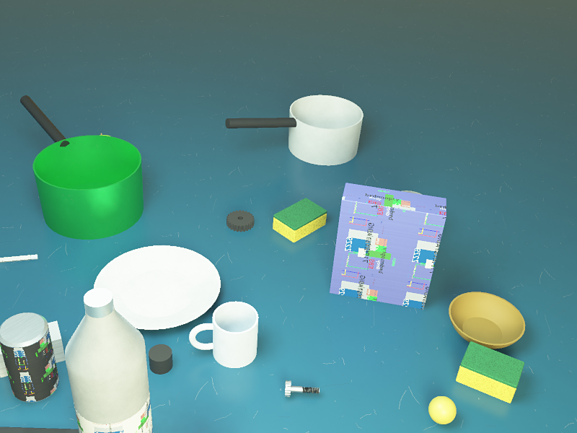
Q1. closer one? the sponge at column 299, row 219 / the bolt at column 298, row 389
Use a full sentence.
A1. In the depth comparison of the sponge at column 299, row 219 and the bolt at column 298, row 389, the closer one is the bolt.

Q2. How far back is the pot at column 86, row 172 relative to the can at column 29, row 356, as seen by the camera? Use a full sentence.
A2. The pot at column 86, row 172 is farther from the camera than the can at column 29, row 356 by 1.6 ft.

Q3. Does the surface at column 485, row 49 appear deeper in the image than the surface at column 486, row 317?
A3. Yes

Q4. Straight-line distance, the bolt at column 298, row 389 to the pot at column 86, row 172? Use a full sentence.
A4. The distance of the bolt at column 298, row 389 from the pot at column 86, row 172 is about 2.3 ft.

